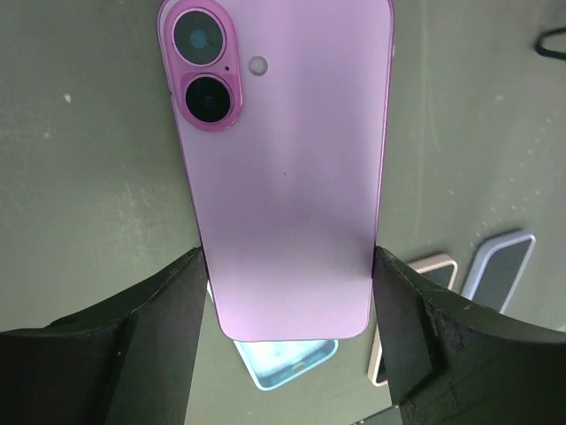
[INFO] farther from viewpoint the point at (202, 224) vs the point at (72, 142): the point at (72, 142)
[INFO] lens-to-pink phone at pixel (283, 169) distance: 12.0 centimeters
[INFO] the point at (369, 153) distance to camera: 11.8 centimeters
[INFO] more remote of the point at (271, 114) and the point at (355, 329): the point at (355, 329)
